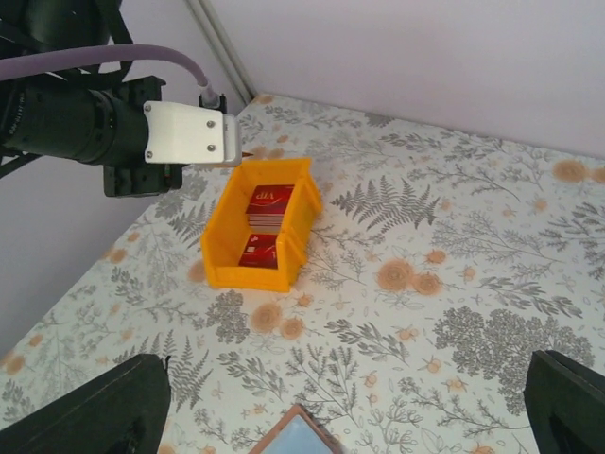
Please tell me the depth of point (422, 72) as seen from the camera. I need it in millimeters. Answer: 566mm.
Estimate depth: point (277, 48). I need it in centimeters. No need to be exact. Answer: 72cm.
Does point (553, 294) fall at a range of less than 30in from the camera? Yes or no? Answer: Yes.
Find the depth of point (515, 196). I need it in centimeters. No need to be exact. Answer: 50cm.
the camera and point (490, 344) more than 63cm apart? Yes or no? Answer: No.
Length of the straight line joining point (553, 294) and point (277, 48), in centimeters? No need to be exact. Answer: 59cm.
